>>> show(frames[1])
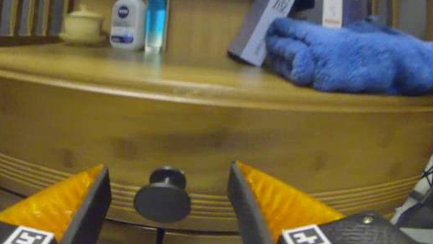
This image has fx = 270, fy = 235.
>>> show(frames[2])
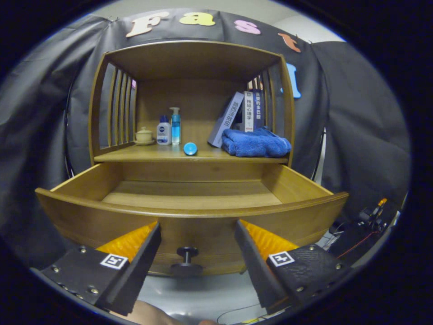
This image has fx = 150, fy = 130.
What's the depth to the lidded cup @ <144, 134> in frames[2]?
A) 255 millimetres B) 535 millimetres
B) 535 millimetres
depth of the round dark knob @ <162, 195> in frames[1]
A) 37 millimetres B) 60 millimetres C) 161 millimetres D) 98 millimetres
C) 161 millimetres
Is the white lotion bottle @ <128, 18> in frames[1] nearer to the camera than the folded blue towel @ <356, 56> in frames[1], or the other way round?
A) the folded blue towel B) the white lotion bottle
A) the folded blue towel
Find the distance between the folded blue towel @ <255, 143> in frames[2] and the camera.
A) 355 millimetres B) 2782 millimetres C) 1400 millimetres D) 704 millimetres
A) 355 millimetres
